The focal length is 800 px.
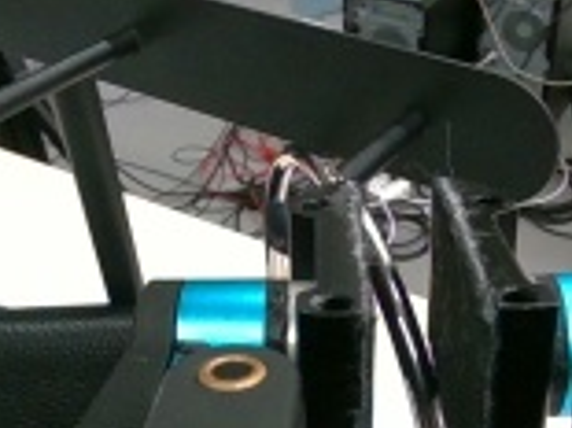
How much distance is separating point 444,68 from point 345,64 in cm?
1.9

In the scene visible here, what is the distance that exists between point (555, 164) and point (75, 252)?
326 mm

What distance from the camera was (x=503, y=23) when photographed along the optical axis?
155.7 cm

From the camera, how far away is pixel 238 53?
16.0 centimetres

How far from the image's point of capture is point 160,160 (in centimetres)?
178.9

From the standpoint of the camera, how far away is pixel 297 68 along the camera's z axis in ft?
0.50

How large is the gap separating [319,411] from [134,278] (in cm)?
16.2

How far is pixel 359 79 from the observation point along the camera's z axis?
147mm

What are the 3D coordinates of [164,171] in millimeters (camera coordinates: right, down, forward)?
(-257, -87, 1750)

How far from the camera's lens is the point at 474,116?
137 millimetres

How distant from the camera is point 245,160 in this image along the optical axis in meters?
1.74

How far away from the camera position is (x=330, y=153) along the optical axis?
15.3cm

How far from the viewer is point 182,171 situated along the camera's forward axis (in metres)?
1.75

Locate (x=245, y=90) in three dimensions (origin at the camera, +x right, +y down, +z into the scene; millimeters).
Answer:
(-8, -24, 161)

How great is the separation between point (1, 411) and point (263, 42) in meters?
0.14

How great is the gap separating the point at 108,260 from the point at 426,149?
0.12m

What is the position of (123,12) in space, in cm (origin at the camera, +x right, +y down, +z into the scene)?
(-3.3, -4.1, 17.2)
